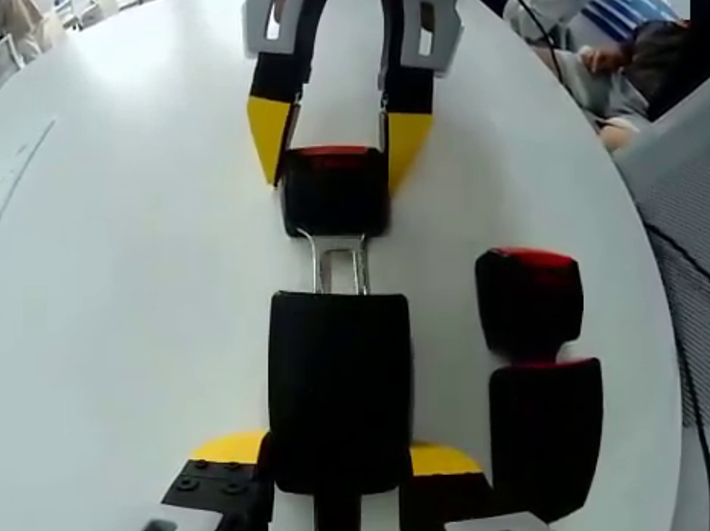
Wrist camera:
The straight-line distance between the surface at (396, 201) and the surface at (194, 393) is 139 millimetres.
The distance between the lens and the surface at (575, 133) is 231 millimetres.
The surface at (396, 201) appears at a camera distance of 171 millimetres.
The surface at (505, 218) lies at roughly 175 millimetres from the camera.
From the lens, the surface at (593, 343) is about 146 millimetres away.
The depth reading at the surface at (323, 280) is 147 millimetres.
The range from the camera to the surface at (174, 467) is 103 millimetres.
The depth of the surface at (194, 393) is 120 millimetres.
